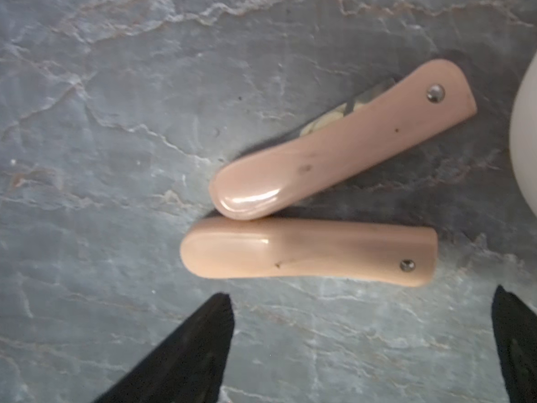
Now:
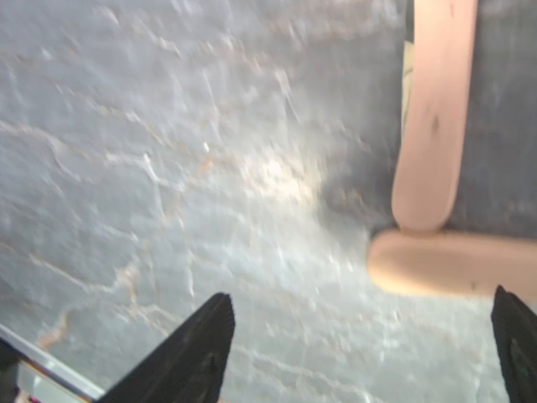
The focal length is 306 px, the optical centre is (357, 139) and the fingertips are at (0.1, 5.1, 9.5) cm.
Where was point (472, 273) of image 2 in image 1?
[279, 254]
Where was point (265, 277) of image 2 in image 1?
[101, 288]
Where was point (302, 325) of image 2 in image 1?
[147, 329]
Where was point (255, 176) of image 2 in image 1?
[70, 186]
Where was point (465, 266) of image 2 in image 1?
[273, 248]
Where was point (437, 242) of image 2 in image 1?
[249, 229]
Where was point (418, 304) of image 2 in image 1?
[249, 290]
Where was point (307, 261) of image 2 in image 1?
[139, 266]
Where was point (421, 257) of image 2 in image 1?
[231, 244]
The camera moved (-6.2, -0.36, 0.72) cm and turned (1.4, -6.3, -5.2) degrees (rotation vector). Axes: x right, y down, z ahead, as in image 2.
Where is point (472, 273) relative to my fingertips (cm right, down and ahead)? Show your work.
Match in image 1: (279, 254)
Lens distortion: small
Without the rotation = (279, 254) rotated by (-1.4, 6.3, 5.2) degrees = (303, 254)
Shift in x = 303 − 472 = -169 px
Pixels from centre = 303 − 357 = -54 px
Depth = (focal length × move right − pixels from centre × move ahead) / shift = (306 × (-6.2) − (-54) × 0.72) / (-169) = (-1897.2 − (-38.88)) / (-169) = -1858.32 / (-169) = 11.0 cm
Right of the camera ≈ 4.1 cm
Down from the camera ≈ 4.5 cm
Offset = (right, down, depth) − fingertips = (4.1, 4.5, 11.0) − (0.1, 5.1, 9.5) = (4.0, -0.6, 1.5) cm
Would the fingertips close on that exact spot? no
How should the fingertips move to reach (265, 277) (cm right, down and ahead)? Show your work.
Match in image 1: (101, 288)
Lens distortion: small
Without the rotation = (101, 288) rotated by (-1.4, 6.3, 5.2) degrees = (140, 264)
Shift in x = 140 − 265 = -125 px
Pixels from centre = 140 − 357 = -217 px
Depth = (focal length × move right − pixels from centre × move ahead) / shift = (306 × (-6.2) − (-217) × 0.72) / (-125) = (-1897.2 − (-156.24)) / (-125) = -1740.96 / (-125) = 13.9 cm
Right of the camera ≈ -4.2 cm
Down from the camera ≈ 5.9 cm
Offset = (right, down, depth) − fingertips = (-4.2, 5.9, 13.9) − (0.1, 5.1, 9.5) = (-4.3, 0.8, 4.4) cm
Would the fingertips close on that exact spot? no
